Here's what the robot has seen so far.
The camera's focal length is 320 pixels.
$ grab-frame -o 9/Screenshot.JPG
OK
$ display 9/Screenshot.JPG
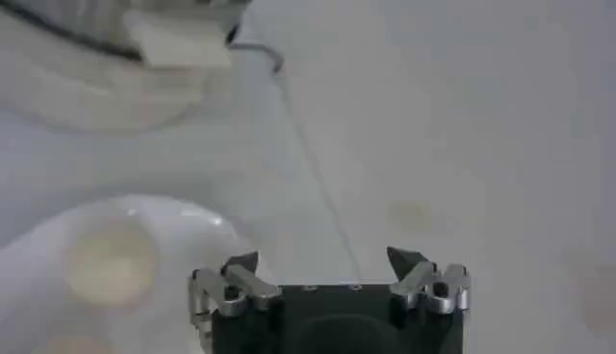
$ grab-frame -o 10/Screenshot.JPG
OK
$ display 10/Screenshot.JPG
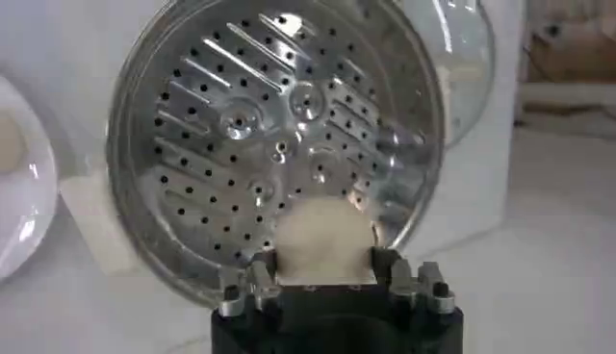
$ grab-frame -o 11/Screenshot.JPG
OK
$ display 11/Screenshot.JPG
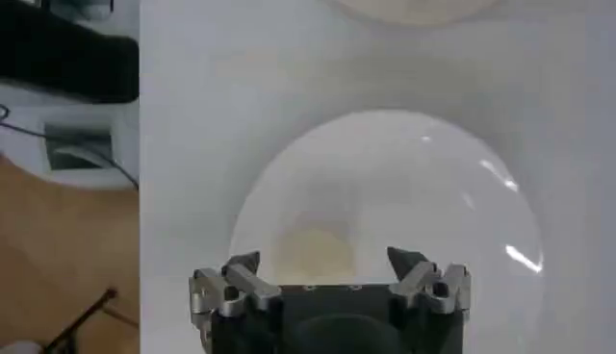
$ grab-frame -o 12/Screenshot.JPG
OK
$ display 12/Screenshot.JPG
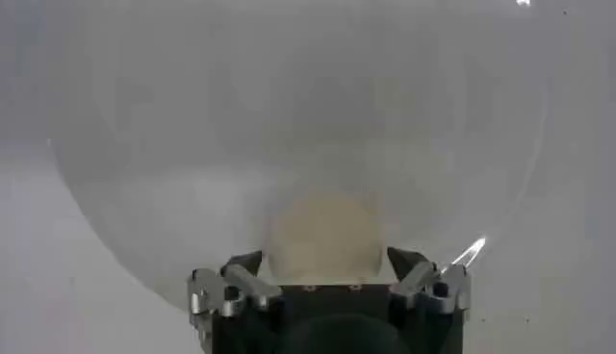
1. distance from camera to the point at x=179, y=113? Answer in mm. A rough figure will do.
around 199 mm
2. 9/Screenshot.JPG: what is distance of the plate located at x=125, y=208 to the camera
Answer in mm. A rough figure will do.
around 343 mm
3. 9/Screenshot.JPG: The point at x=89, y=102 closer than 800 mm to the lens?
yes
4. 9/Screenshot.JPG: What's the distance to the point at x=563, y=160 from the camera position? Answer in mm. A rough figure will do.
around 336 mm
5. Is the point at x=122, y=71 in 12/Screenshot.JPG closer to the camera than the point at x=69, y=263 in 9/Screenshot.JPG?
yes
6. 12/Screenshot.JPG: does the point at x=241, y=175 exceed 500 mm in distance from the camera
no
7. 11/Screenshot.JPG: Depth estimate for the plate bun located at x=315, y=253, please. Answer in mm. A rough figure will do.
around 320 mm
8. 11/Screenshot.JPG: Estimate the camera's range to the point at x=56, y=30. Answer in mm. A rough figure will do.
around 651 mm
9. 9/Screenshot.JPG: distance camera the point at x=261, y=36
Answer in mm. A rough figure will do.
around 651 mm
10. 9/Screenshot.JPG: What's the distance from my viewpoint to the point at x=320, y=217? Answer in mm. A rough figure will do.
around 558 mm
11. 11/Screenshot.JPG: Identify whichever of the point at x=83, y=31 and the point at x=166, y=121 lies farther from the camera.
the point at x=83, y=31
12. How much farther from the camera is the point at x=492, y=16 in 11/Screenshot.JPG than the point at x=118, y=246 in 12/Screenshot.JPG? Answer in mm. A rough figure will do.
135 mm
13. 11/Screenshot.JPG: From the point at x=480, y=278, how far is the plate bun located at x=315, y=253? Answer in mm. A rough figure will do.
around 175 mm
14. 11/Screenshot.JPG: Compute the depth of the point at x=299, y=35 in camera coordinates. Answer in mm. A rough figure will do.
around 328 mm
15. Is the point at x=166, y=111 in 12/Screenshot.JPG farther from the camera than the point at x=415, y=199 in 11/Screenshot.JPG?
no
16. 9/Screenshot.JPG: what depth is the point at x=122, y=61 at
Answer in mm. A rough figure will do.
around 279 mm
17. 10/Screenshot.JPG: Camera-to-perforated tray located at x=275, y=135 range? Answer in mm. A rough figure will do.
around 318 mm
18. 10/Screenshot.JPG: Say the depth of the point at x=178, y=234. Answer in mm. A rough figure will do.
around 305 mm
